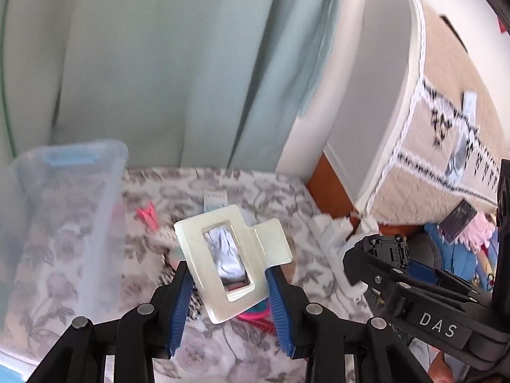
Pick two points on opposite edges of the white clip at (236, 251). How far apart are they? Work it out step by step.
Actual span: about 5.1 cm
Endpoints: (220, 208), (256, 303)
Apparent span = sqrt((256 - 220)^2 + (303 - 208)^2) = 102 px
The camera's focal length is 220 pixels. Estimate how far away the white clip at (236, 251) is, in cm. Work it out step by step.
Distance = focal length * actual span / apparent span = 220 * 5.1 / 102 = 11.0 cm
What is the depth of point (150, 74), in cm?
32.9
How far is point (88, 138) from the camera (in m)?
0.363
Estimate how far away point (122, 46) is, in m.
0.262
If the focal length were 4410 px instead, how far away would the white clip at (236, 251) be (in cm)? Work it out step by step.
Distance = focal length * actual span / apparent span = 4410 * 5.1 / 102 = 220.5 cm
